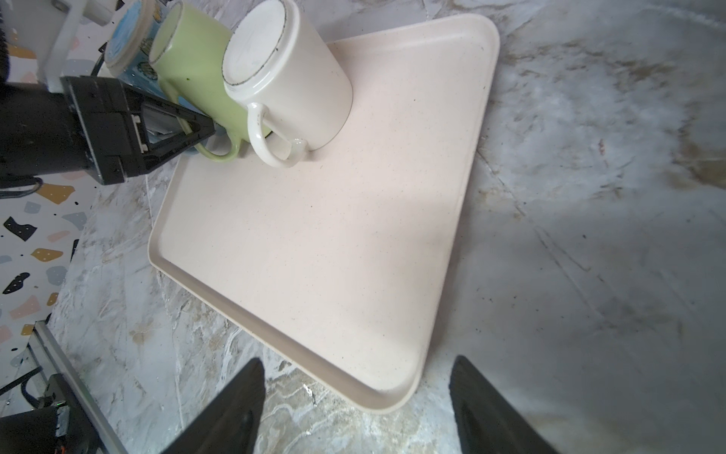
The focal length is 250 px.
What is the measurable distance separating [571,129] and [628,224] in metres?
0.059

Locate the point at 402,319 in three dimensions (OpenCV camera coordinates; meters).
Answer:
(0.030, 0.059, 0.170)

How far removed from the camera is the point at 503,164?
0.165m

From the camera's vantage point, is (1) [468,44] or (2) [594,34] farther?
(1) [468,44]

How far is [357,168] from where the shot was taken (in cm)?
21.9

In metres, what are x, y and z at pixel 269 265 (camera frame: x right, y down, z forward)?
(-0.084, 0.035, 0.241)

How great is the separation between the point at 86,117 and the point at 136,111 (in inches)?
1.56

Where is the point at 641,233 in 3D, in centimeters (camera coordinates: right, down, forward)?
(14.2, 0.4, 12.7)

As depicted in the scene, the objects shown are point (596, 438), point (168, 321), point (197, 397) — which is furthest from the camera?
point (168, 321)

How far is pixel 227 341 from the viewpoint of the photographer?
0.816 ft

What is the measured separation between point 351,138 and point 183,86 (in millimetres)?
156

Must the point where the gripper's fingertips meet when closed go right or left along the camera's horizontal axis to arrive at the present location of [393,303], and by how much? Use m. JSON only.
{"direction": "right", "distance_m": 0.024}

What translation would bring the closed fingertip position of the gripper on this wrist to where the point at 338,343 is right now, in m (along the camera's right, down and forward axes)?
(-0.015, 0.031, 0.094)

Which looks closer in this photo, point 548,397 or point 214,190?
point 548,397

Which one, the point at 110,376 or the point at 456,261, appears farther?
the point at 110,376

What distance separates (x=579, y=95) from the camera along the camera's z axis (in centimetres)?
15.4

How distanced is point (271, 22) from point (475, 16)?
14.8 cm

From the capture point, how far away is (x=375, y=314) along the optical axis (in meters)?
0.181

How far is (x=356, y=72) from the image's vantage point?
24.6 cm

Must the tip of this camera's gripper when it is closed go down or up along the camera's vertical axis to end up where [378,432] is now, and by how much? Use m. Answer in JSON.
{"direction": "down", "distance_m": 0.073}

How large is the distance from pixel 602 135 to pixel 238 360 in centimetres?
31.4

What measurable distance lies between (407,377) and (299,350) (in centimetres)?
8.7

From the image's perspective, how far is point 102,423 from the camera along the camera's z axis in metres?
0.323

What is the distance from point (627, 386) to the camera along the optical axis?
11.8 centimetres

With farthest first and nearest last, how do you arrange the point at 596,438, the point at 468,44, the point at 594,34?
the point at 468,44 > the point at 594,34 > the point at 596,438

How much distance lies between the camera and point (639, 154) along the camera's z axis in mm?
134

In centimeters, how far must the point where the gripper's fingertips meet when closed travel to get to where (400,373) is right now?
8.3
